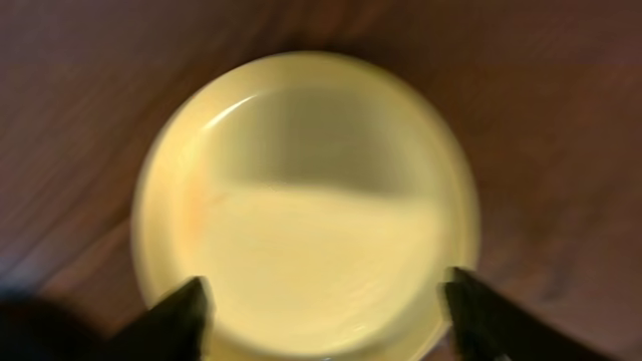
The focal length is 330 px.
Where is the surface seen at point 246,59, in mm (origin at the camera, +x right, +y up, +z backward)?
(-46, 76, -206)

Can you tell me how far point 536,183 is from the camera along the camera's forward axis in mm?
168

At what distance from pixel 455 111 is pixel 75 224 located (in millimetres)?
258

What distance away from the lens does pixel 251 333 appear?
0.619 ft

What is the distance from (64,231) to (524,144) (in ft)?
0.974

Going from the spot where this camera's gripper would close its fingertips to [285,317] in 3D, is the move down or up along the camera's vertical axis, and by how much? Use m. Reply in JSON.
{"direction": "down", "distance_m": 0.045}

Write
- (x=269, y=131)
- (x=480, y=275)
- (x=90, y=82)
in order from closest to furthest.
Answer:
(x=480, y=275) < (x=269, y=131) < (x=90, y=82)

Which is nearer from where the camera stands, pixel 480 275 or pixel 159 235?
pixel 480 275

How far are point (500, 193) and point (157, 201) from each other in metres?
0.200

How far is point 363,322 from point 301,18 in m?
0.183

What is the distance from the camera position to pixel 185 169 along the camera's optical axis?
204 millimetres

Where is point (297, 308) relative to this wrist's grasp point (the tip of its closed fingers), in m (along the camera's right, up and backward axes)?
(-0.012, -0.039, -0.091)

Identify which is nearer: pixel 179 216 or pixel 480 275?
pixel 480 275

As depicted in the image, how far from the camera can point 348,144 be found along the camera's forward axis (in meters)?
0.189

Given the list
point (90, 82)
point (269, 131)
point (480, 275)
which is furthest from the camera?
point (90, 82)

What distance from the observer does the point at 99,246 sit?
22.0cm

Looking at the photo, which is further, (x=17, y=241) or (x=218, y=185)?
(x=17, y=241)

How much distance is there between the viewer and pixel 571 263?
0.162 m

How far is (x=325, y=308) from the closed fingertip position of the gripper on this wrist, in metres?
0.096

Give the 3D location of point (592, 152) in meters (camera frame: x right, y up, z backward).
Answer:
(0.139, 0.013, -0.164)

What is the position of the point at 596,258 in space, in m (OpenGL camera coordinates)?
(0.138, -0.039, -0.160)

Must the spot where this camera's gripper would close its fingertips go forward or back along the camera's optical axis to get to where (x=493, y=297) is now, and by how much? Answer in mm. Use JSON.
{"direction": "back", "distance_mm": 22}

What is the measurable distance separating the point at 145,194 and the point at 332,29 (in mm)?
155

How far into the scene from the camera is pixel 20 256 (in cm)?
23.3

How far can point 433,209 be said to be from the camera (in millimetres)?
176

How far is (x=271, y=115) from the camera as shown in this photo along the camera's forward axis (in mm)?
197
